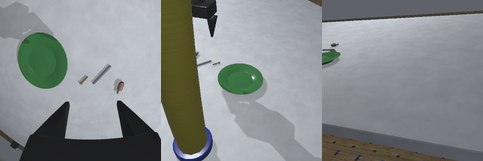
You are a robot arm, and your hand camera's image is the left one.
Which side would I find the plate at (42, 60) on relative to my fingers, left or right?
That's left.
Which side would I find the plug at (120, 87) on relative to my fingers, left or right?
That's right.
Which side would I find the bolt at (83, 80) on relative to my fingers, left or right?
That's left.
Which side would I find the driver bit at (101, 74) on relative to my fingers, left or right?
That's right.
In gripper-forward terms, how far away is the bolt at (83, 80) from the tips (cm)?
Around 12.7 centimetres forward.
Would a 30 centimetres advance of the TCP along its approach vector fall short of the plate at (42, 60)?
Nope
